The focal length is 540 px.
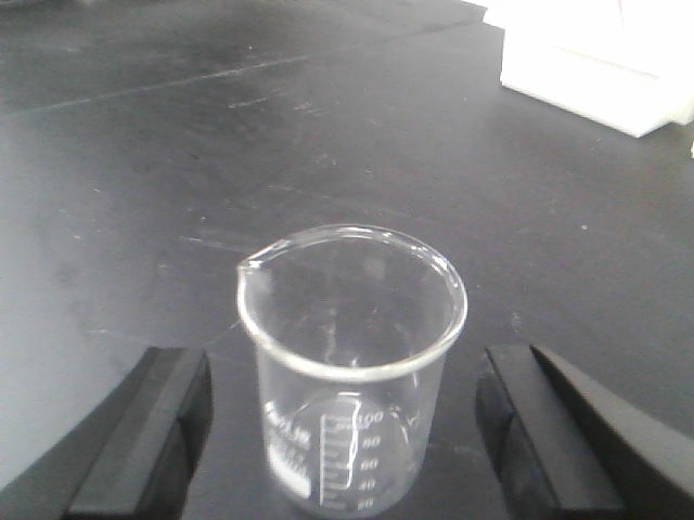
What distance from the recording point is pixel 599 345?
0.728 feet

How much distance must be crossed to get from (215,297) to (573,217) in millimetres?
197

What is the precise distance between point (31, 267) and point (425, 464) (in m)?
0.197

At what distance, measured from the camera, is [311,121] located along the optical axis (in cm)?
38.7

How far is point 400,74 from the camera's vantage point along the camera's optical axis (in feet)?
1.546

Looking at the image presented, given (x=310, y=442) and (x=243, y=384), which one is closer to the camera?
(x=310, y=442)

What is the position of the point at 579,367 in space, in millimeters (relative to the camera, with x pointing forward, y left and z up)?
(212, -92, -49)

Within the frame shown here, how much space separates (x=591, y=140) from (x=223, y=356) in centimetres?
29.8

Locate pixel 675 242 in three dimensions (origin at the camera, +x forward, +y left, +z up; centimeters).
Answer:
(28.2, -17.2, 0.0)

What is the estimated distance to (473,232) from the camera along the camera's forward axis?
0.283 m

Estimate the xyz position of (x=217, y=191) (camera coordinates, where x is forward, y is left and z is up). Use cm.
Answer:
(30.9, 7.4, 3.0)

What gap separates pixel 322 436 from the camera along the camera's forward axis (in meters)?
0.144

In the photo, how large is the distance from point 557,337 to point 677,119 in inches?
9.88

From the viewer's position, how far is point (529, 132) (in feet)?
1.254

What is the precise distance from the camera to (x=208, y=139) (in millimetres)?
360

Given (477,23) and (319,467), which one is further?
(477,23)

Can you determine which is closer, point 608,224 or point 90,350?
point 90,350

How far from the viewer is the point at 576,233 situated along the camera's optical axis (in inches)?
11.24

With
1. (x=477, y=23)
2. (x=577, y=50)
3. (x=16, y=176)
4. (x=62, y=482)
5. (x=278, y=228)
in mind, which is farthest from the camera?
(x=477, y=23)

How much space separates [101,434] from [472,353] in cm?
16.1

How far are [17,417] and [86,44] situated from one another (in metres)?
0.423

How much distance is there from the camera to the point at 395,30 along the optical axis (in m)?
0.576

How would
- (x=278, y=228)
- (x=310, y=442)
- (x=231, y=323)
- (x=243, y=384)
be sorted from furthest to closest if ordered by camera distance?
(x=278, y=228), (x=231, y=323), (x=243, y=384), (x=310, y=442)
